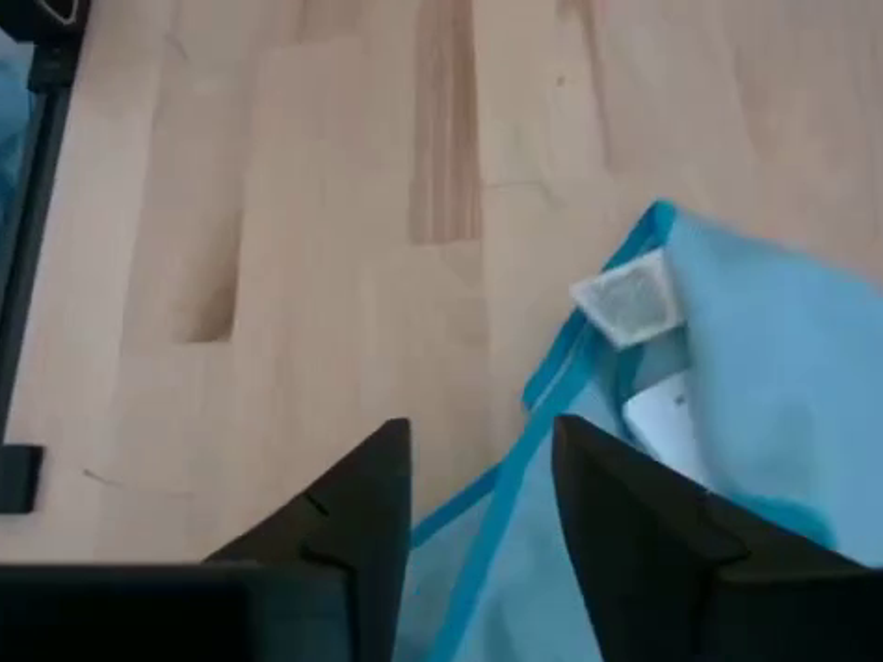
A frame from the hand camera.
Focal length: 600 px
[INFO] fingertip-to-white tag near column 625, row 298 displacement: 0.049 m to the right, 0.004 m up, 0.075 m forward
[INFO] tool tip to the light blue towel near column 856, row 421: 0.122 m
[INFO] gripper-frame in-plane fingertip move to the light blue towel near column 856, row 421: 0.109 m to the right, 0.024 m down
